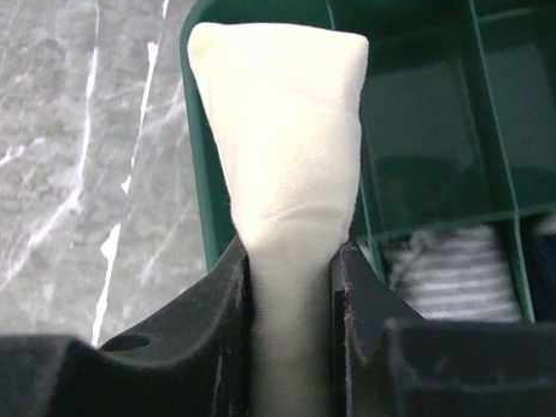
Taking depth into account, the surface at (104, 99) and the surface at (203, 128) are 0.13m apart.
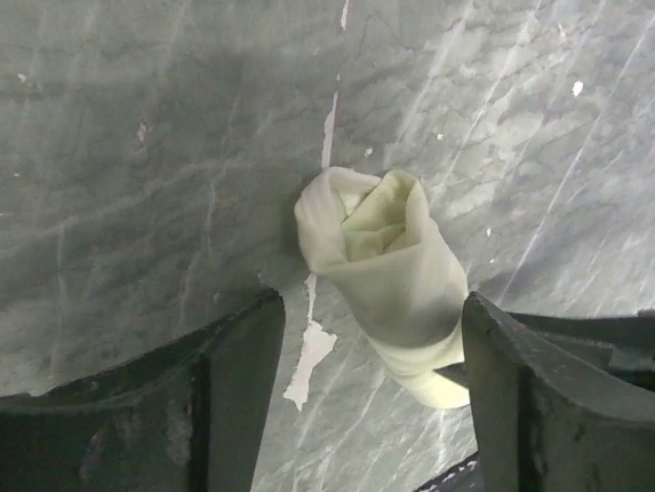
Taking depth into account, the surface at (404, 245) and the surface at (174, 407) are 0.07m apart.
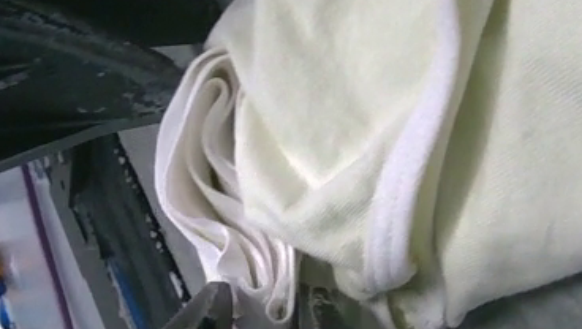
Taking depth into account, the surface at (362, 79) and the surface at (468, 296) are 0.04m apart.
